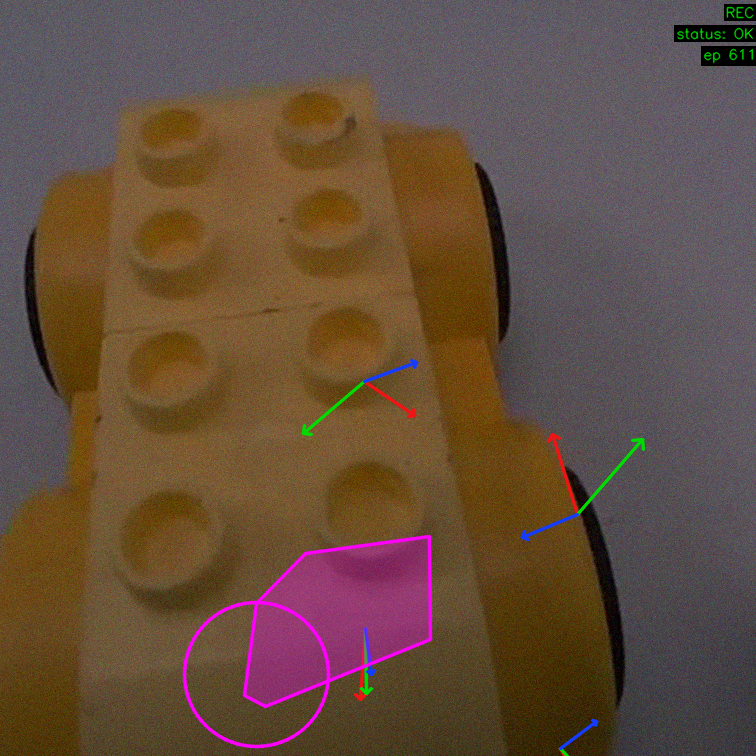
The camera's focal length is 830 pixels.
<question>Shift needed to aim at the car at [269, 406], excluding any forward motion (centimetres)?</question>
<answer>1.1 centimetres to the left, 3.2 centimetres up.</answer>
